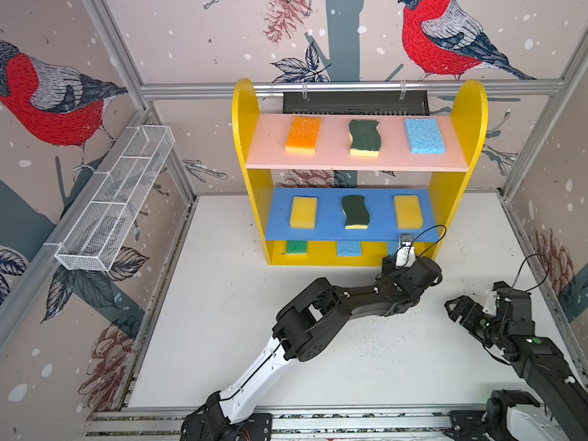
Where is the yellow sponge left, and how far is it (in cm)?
(303, 216), 94.5 cm
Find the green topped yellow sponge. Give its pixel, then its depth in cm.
(294, 247), 105.1 cm
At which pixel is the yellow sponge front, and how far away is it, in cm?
(409, 216), 94.3 cm
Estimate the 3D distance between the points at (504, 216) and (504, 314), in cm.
60.3
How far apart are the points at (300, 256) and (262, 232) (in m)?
0.177
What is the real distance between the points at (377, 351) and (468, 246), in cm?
47.0
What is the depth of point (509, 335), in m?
0.655
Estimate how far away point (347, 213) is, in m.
0.962
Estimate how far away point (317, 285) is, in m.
0.605
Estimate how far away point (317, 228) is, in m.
0.950
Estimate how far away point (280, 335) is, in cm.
61.0
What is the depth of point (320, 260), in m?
1.031
